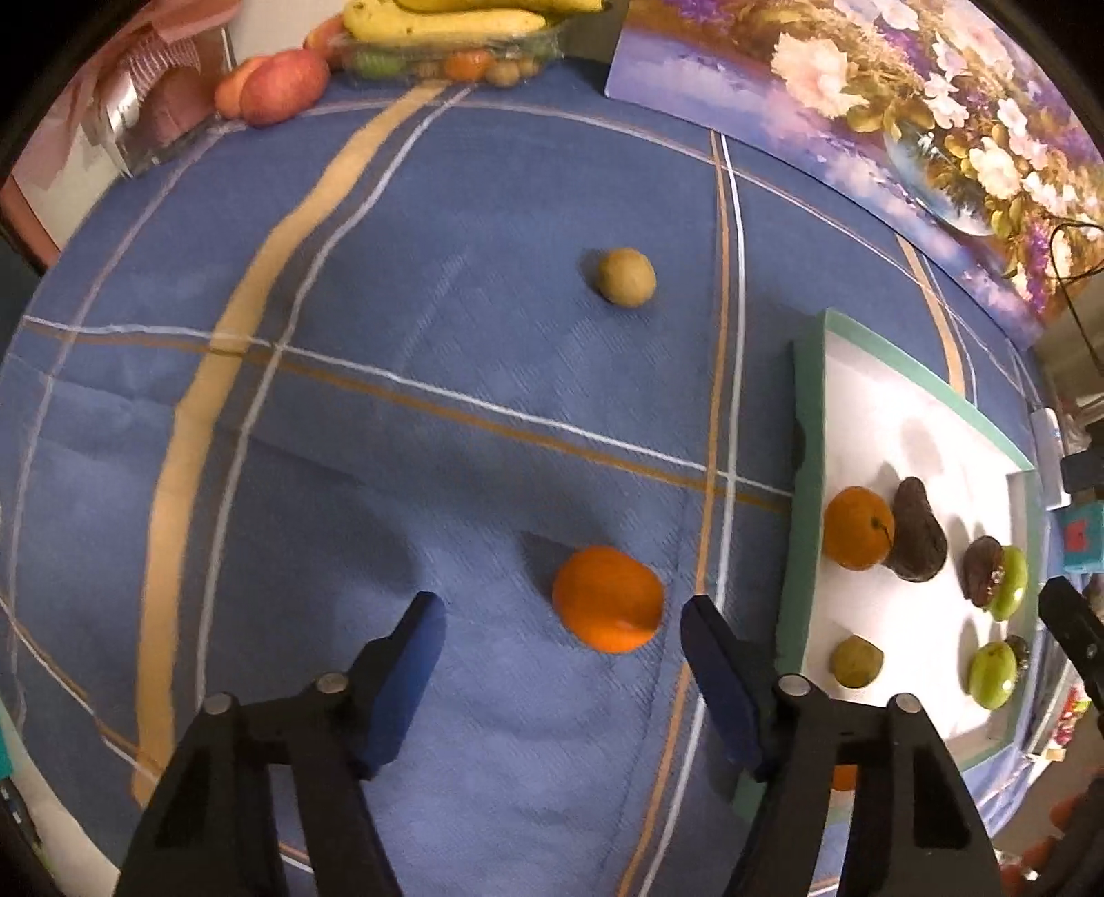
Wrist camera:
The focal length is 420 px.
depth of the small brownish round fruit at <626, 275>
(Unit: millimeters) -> Around 157mm.
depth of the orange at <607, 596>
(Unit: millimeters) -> Around 118mm.
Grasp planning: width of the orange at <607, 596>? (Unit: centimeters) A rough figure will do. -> Around 4cm.
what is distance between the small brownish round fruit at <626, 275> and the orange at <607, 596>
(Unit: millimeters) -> Around 125mm.
